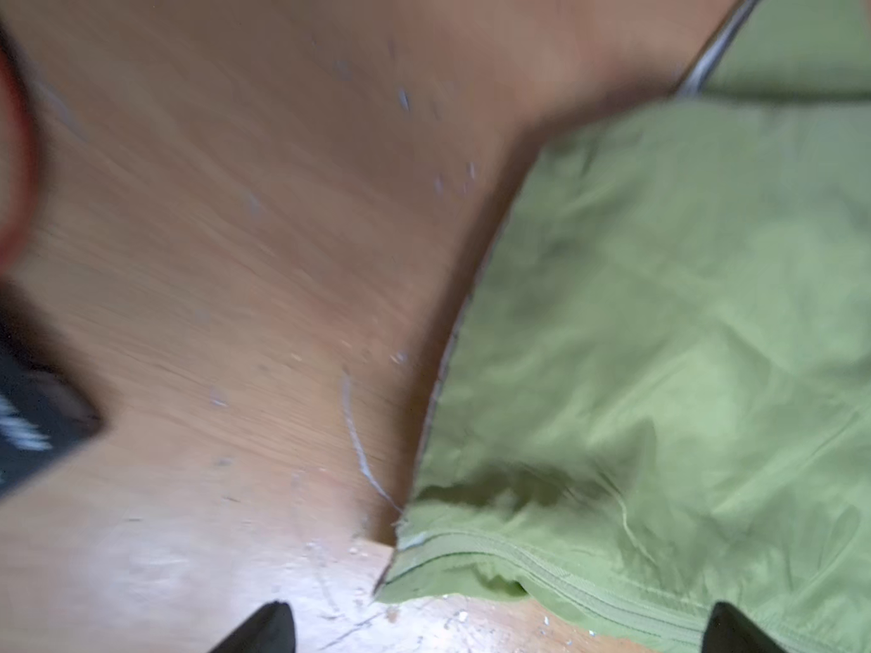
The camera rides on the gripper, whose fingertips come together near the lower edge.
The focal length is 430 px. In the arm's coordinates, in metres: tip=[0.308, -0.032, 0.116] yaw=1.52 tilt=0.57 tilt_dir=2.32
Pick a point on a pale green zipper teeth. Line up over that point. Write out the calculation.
Pale green zipper teeth: pixel (442, 545)
Going straight down, the gripper lands at: (399, 506)
Offset right in the image: about 0.017 m
Offset up in the image: about -0.016 m
Image right, in the arm's axes = (cos(yaw), sin(yaw)) = (cos(1.52), sin(1.52)) = (0.051, 0.999)
Image up, in the arm's axes = (-sin(yaw), cos(yaw)) = (-0.999, 0.051)
Move = offset right * image right + offset up * image up = 0.017 * (0.051, 0.999) + (-0.016) * (-0.999, 0.051) = (0.017, 0.016) m
New position = tip + move = (0.308, -0.032) + (0.017, 0.016) = (0.325, -0.016) m
Length of the move = sqrt(0.017^2 + 0.016^2) = 0.023 m
Already lined up (within 0.02 m)? 0.023 >= 0.02, so no
